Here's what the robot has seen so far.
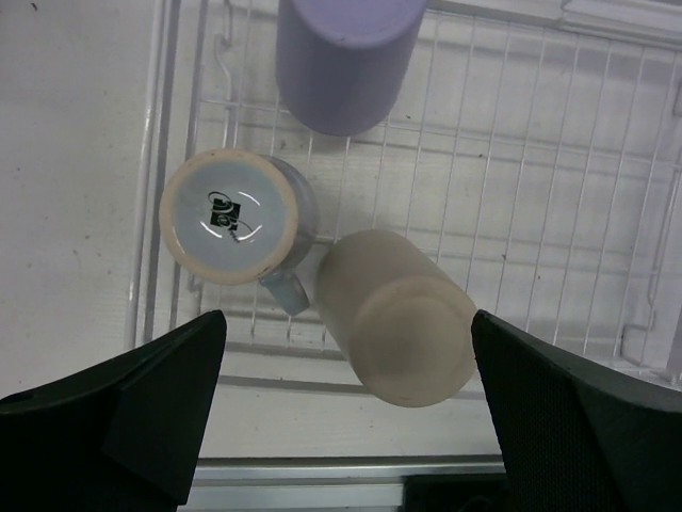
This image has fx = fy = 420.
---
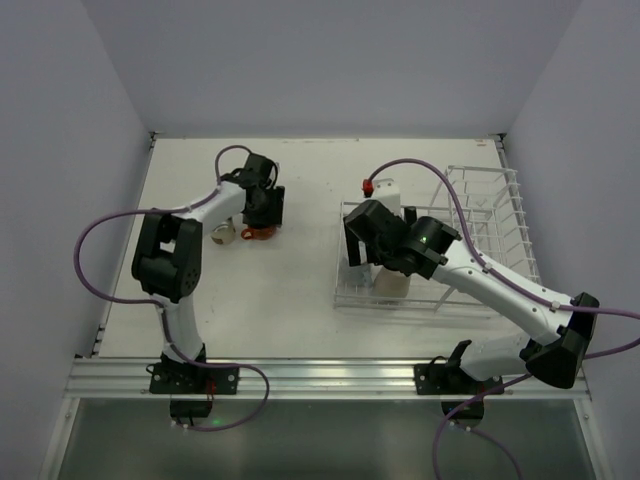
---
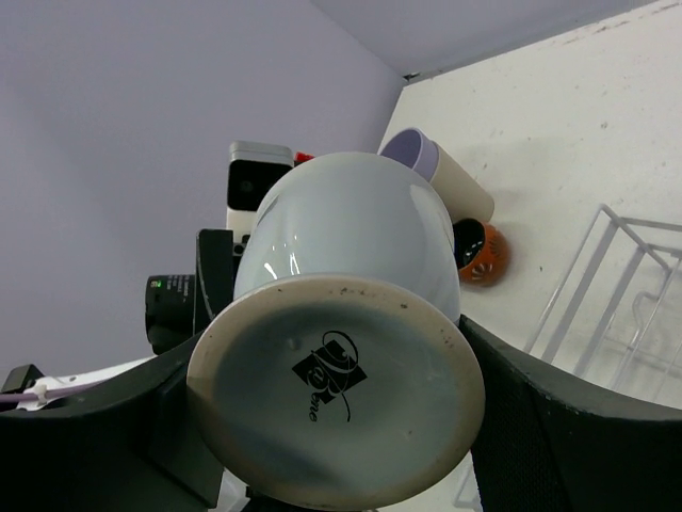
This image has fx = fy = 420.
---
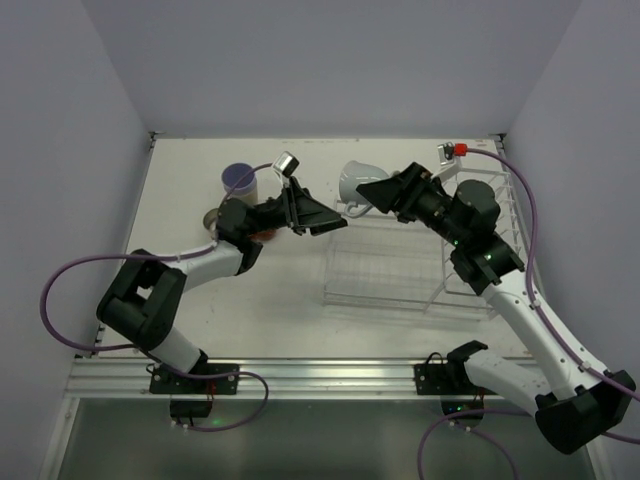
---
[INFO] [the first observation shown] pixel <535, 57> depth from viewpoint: 34.8 centimeters
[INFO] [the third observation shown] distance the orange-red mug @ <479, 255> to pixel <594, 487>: 43.5 centimeters
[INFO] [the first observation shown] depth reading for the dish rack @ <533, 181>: 36.1 centimeters
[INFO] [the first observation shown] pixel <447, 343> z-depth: 18.4 centimeters
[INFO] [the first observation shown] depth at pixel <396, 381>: 18.4 centimeters
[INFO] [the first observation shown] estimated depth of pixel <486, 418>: 38.8 centimeters
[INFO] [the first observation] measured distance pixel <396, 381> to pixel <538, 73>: 30.0 centimeters
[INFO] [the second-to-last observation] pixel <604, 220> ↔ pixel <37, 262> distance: 77.6 centimeters
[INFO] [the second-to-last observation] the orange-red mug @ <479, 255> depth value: 48.2 centimeters
